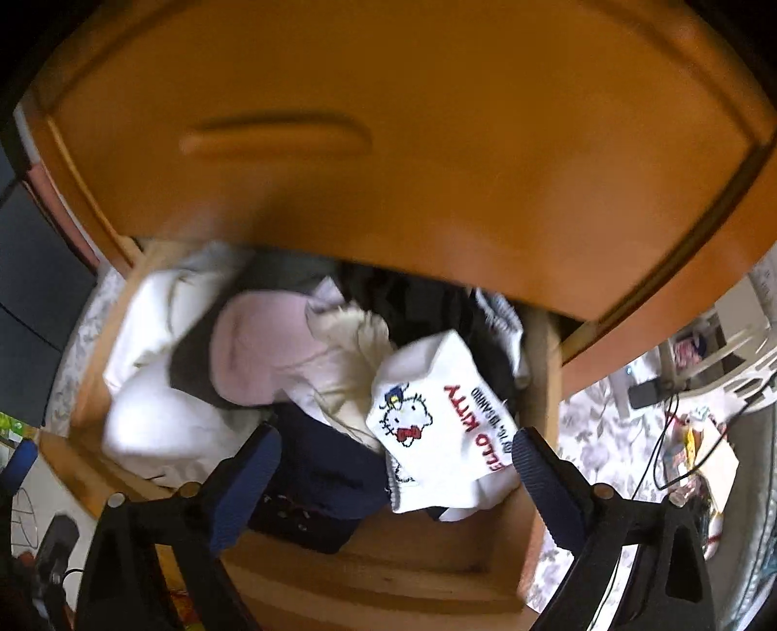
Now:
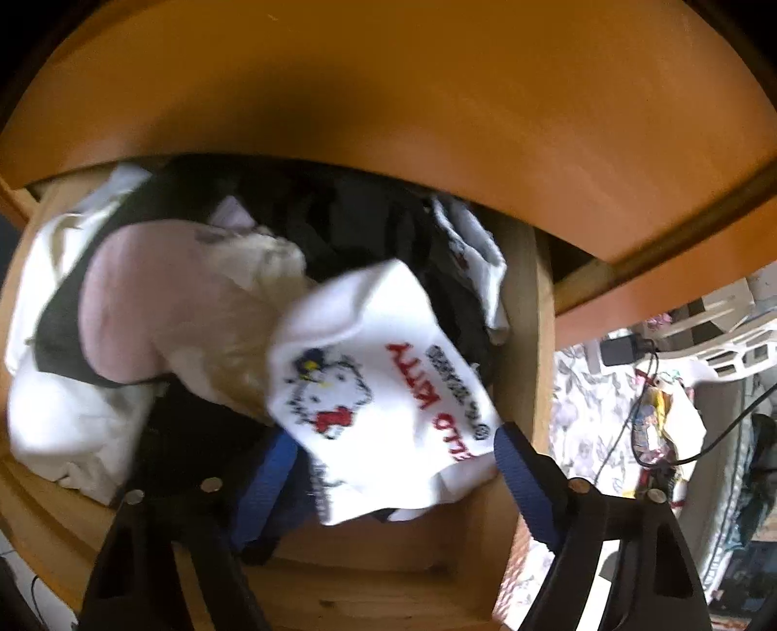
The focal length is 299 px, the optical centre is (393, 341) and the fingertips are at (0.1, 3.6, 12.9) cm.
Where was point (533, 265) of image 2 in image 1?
[546, 329]
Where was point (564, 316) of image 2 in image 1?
[569, 364]
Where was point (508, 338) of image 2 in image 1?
[529, 383]
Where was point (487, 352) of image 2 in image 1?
[513, 393]
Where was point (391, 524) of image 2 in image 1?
[441, 524]
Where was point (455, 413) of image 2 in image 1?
[490, 434]
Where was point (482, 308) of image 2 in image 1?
[510, 362]
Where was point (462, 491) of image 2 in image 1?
[496, 498]
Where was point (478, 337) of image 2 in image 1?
[507, 382]
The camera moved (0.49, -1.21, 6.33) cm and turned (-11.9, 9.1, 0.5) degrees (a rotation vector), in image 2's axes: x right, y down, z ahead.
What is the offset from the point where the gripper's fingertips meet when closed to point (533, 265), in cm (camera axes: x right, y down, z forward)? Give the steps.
Match in image 1: (546, 329)
Lens distortion: too large to triangulate
Estimated depth ≈ 13.7 cm
Right of the camera ≈ 7.2 cm
Down from the camera ≈ -3.9 cm
From the fingertips = (right, down, depth) − fingertips = (7.2, -3.9, 13.7) − (0.1, 3.6, 12.9) = (7.1, -7.5, 0.8) cm
Is that point where the fingertips would close? no
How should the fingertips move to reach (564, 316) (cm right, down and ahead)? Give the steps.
Match in image 1: (569, 364)
Lens distortion: too large to triangulate
Estimated depth ≈ 13.7 cm
Right of the camera ≈ 8.9 cm
Down from the camera ≈ -1.3 cm
From the fingertips = (right, down, depth) − fingertips = (8.9, -1.3, 13.7) − (0.1, 3.6, 12.9) = (8.8, -4.9, 0.8) cm
Is that point where the fingertips would close? no
